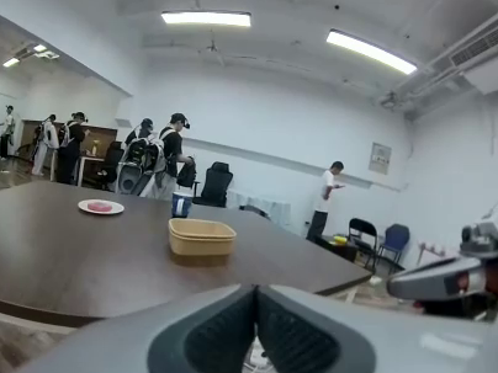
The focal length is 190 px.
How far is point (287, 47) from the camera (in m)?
2.644
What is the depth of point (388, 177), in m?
3.234
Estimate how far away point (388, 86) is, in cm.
272.5
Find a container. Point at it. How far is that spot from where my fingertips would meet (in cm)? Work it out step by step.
Where the fingertips would meet: at (263, 278), depth ≈ 11.0 cm
Container: at (204, 238), depth ≈ 44.7 cm
Ahead = object depth - fingertip depth = 44.7 - 11.0 = 33.7 cm
Right of the fingertips ≈ -12.3 cm
Down from the fingertips ≈ 5.8 cm
Straight-line distance = √(ahead² + right² + down²) = √(33.7² + (-12.3)² + 5.8²) = 36.3 cm
